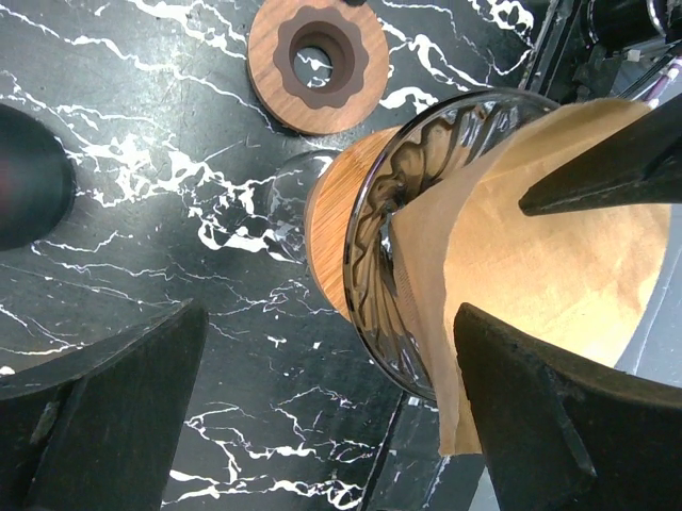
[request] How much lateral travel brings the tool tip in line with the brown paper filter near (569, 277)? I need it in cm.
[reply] 9.1 to the right
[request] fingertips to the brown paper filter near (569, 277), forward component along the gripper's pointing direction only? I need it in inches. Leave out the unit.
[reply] 0.6
